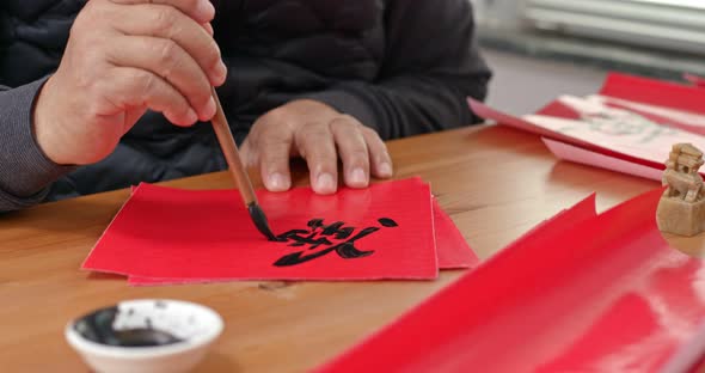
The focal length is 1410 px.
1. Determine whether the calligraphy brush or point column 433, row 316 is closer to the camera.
point column 433, row 316
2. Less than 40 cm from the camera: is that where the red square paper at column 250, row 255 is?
no
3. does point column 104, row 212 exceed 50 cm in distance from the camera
yes
